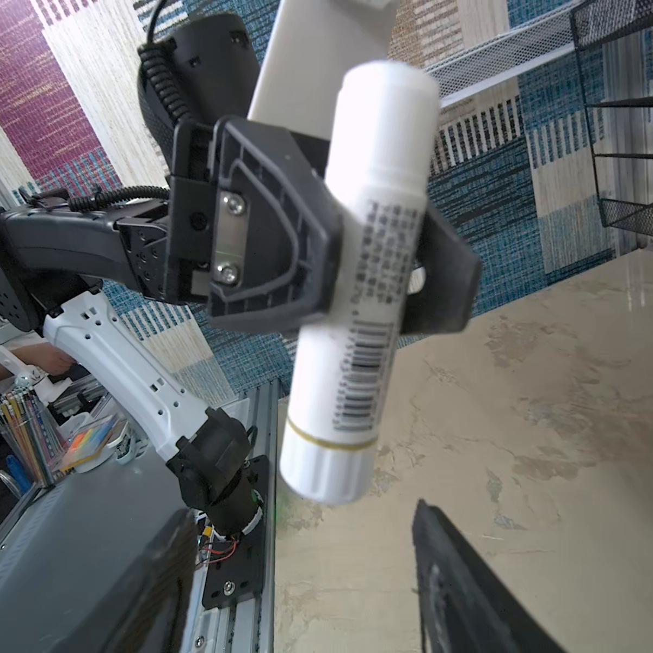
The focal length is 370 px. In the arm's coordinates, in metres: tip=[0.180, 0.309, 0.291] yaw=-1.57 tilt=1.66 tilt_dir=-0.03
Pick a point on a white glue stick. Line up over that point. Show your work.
White glue stick: at (387, 110)
Where the gripper would land: (302, 532)
Offset right in the image ≈ 0.049 m
Offset up in the image ≈ 0.015 m
Image right, in the arm's axes = (cos(yaw), sin(yaw)) = (cos(-1.57), sin(-1.57)) = (0.001, -1.000)
Image up, in the arm's axes = (-sin(yaw), cos(yaw)) = (1.000, 0.001)
Move = offset right × image right + offset up × image up = 0.049 × (0.001, -1.000) + 0.015 × (1.000, 0.001) = (0.015, -0.049) m
New position = tip + move = (0.180, 0.309) + (0.015, -0.049) = (0.195, 0.260) m
Length of the move = √(0.015² + (-0.049)²) = 0.051 m
Lined up before the move (within 0.02 m)? 0.051 ≥ 0.02, so no
